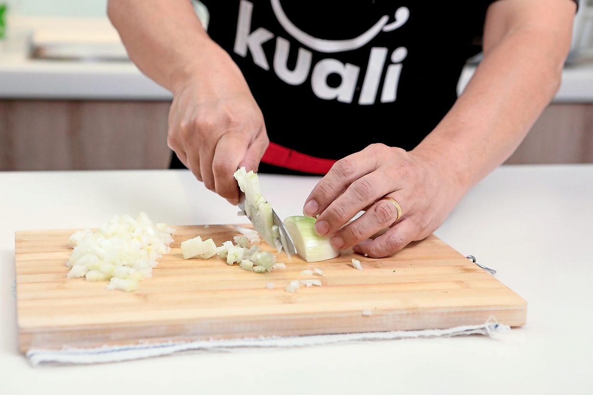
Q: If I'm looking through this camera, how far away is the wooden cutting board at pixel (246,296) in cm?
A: 71.0 centimetres
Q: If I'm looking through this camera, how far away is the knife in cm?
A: 78.5 centimetres
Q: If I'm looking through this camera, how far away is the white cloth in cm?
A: 67.0 centimetres
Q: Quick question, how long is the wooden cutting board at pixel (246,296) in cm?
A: 37.0 centimetres
